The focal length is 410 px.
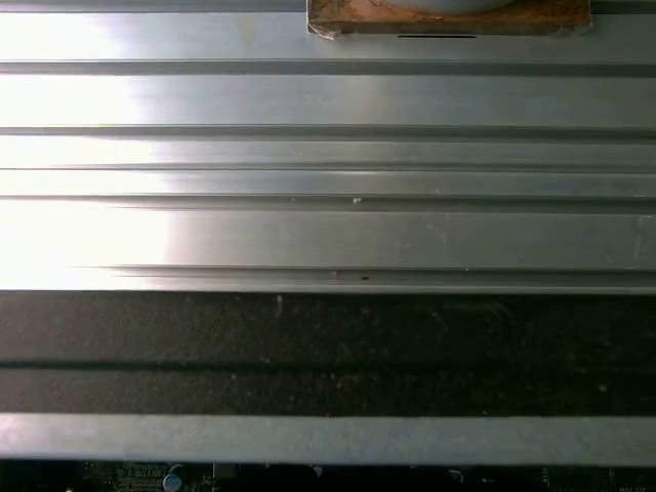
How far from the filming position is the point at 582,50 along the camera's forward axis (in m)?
0.233

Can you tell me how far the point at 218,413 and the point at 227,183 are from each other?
19.6cm

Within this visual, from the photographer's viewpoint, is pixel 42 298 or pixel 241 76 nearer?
pixel 42 298

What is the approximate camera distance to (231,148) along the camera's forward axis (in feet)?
0.754

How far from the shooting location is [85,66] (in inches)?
9.21

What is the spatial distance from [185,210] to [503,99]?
19.1 centimetres

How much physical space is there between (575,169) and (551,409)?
8.85 inches

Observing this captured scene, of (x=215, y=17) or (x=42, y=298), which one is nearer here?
(x=42, y=298)

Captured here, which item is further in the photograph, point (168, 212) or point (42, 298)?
point (168, 212)

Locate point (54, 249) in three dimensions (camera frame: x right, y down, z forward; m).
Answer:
(-0.152, 0.000, 0.224)

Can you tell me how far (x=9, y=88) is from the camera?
0.232 metres

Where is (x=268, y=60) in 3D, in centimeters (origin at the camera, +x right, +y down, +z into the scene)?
(-3.5, -10.9, 23.4)

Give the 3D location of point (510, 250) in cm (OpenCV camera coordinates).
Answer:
(10.1, 0.0, 22.5)

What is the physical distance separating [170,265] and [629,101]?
10.85 inches

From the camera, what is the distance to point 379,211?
0.745 ft

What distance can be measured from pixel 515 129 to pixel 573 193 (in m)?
0.048

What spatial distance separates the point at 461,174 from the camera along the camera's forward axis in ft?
0.748

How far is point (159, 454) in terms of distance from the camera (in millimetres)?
45

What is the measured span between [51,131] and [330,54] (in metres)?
0.165

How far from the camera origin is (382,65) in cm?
23.2

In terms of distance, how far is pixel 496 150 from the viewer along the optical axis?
229mm
